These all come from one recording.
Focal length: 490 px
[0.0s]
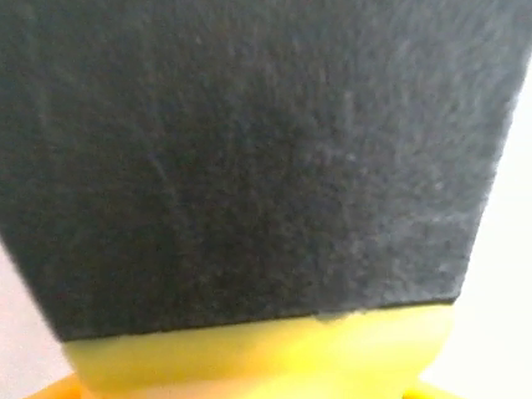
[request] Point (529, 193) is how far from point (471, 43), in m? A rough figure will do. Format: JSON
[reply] {"answer_m": 0.25}
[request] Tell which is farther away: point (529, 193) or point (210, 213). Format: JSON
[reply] {"answer": "point (529, 193)"}
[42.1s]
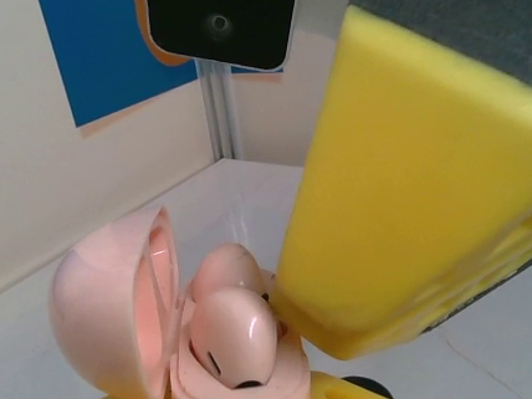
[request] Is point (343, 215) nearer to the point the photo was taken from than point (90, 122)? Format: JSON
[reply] {"answer": true}
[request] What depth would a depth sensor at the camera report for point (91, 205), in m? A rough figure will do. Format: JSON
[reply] {"answer_m": 0.65}
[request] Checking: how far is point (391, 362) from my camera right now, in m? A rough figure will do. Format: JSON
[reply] {"answer_m": 0.36}
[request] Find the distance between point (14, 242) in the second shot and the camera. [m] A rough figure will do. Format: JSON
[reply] {"answer_m": 0.56}
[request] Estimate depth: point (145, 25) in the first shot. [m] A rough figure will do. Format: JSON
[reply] {"answer_m": 0.04}
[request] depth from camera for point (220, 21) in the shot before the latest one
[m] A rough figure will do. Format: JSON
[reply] {"answer_m": 0.04}
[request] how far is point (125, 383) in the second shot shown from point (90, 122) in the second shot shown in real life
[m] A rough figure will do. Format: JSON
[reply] {"answer_m": 0.62}
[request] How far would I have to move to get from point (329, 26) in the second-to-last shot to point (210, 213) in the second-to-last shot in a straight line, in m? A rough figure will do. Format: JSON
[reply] {"answer_m": 0.02}
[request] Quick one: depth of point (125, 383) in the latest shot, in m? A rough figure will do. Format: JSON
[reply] {"answer_m": 0.07}
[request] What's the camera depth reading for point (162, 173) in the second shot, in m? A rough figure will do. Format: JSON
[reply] {"answer_m": 0.76}
